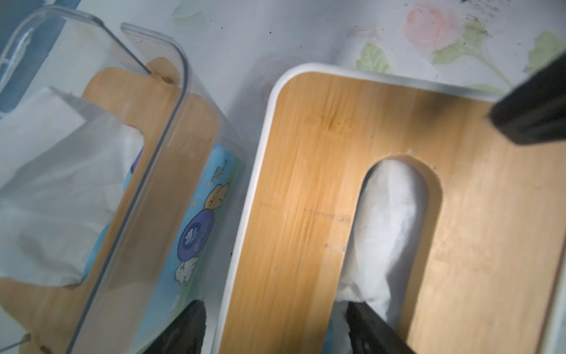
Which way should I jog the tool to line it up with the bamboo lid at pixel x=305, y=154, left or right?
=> right
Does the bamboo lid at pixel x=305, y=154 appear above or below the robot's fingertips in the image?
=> above
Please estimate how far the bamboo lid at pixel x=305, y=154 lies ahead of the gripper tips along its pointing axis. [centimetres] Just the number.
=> 2.4
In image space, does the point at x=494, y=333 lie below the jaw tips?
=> yes
